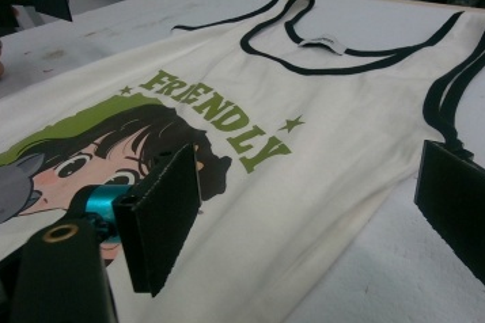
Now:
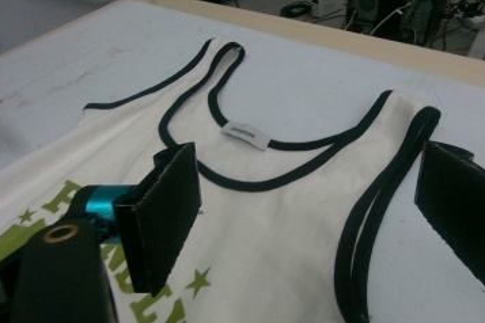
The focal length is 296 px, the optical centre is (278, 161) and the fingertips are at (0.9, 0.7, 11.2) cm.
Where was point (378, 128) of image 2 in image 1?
[451, 40]
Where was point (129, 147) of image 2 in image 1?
[213, 53]
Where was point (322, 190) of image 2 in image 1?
[402, 76]
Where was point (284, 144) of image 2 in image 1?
[360, 52]
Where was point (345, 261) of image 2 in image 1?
[432, 113]
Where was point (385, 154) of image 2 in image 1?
[459, 54]
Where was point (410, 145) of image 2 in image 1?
out of view
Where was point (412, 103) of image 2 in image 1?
out of view
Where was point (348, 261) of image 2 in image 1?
[435, 113]
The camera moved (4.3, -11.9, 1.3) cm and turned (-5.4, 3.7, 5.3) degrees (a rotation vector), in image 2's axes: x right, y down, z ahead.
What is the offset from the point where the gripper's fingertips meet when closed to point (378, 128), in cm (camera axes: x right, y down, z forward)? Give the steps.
In image 1: (451, 40)
Lens distortion: small
With the camera's turn undone = (451, 40) rotated by (5.4, -3.7, -5.3) degrees = (420, -4)
Disparity in y = -4 - 128 = -132 px
Pixels from centre = -4 - 161 = -165 px
Depth = (focal length · move down - pixels from centre · move ahead) / disparity = (296 · (-11.9) - (-165) · 1.3) / (-132) = (-3522.4 - (-214.5)) / (-132) = -3307.9 / (-132) = 25.1 cm
Right of the camera = (x - centre x) · depth / focal length = (378 - 278) · 25.1 / 296 = 8.5 cm
Down from the camera = (y - centre y) · depth / focal length = (128 - 161) · 25.1 / 296 = -2.8 cm
From the fingertips = (right, down, depth) - fingertips = (8.5, -2.8, 25.1) - (0.9, 0.7, 11.2) = (7.6, -3.5, 13.9) cm
Between the fingers? no
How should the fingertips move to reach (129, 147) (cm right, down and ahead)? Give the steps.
In image 1: (213, 53)
Lens distortion: small
With the camera's turn undone = (213, 53) rotated by (5.4, -3.7, -5.3) degrees = (178, 26)
Disparity in y = 26 - 147 = -121 px
Pixels from centre = 26 - 161 = -135 px
Depth = (focal length · move down - pixels from centre · move ahead) / disparity = (296 · (-11.9) - (-135) · 1.3) / (-121) = (-3522.4 - (-175.5)) / (-121) = -3346.9 / (-121) = 27.7 cm
Right of the camera = (x - centre x) · depth / focal length = (129 - 278) · 27.7 / 296 = -13.9 cm
Down from the camera = (y - centre y) · depth / focal length = (147 - 161) · 27.7 / 296 = -1.3 cm
From the fingertips = (right, down, depth) - fingertips = (-13.9, -1.3, 27.7) - (0.9, 0.7, 11.2) = (-14.8, -2.0, 16.5) cm
Between the fingers? no
